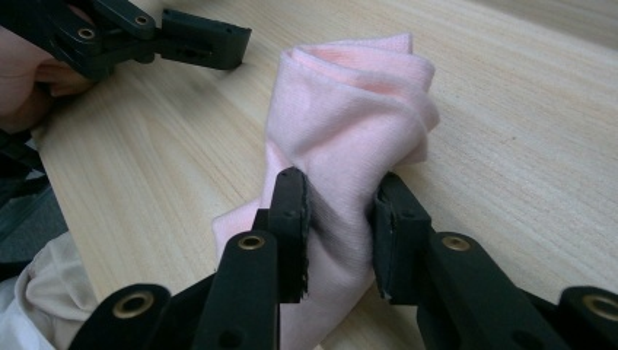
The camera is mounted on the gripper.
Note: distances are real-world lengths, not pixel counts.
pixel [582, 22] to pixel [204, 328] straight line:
16.1 cm
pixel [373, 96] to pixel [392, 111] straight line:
0.6 cm
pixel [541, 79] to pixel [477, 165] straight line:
4.2 cm
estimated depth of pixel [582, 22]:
11.9 cm
